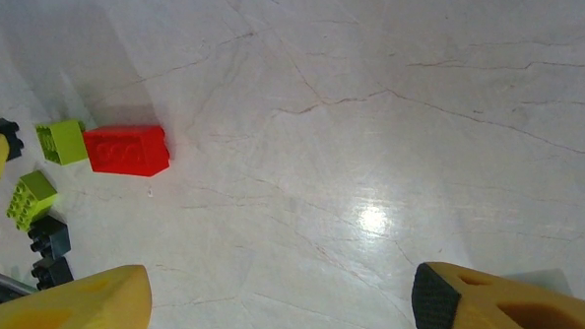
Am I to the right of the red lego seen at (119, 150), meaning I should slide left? Yes
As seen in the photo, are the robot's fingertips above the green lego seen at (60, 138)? No.
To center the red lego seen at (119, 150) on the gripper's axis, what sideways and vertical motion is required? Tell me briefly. Go 4.5 inches left and 2.2 inches down.
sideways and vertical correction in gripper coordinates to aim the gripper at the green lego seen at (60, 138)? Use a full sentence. It's 6.2 inches left and 2.0 inches down in the gripper's frame.
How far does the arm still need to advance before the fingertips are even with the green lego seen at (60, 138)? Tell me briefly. The green lego seen at (60, 138) is 7.1 inches ahead.
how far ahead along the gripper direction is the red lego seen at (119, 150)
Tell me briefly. That'd be 7.0 inches.
